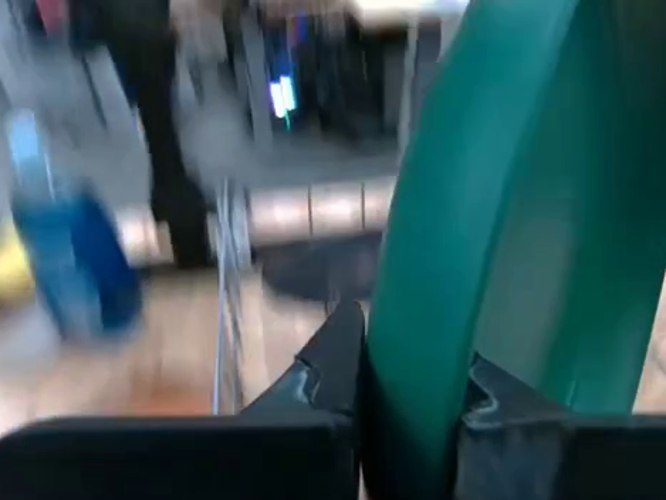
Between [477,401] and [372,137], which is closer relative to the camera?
[477,401]

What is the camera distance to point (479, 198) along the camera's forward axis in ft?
0.219

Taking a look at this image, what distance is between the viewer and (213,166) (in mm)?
2759

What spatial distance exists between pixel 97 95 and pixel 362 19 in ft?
7.542

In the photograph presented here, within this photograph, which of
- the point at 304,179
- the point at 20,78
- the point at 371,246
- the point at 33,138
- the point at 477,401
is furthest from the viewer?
the point at 20,78

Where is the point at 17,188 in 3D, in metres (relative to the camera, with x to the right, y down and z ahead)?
(-0.337, -0.066, 0.486)

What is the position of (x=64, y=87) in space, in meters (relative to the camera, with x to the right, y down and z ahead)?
(-1.970, -1.194, 3.337)

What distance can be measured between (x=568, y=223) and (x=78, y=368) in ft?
1.976

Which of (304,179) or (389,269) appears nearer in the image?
(389,269)

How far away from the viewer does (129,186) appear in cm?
253.0

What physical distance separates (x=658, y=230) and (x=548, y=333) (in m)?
0.080

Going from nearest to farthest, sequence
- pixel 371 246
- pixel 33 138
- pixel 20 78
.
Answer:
pixel 33 138, pixel 371 246, pixel 20 78

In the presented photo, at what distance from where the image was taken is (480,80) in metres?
0.069

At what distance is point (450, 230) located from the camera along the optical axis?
0.068 metres

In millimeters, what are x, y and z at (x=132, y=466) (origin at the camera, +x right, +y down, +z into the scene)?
(-15, 16, 34)

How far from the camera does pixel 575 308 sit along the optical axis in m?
0.210

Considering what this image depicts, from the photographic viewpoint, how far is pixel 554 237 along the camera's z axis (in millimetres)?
184

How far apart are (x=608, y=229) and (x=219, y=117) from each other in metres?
3.374

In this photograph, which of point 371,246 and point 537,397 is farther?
point 371,246

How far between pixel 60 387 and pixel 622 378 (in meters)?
0.598

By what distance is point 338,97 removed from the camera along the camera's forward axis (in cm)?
278.2

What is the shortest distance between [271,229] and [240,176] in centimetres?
197.2

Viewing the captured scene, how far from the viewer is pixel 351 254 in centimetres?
71.8
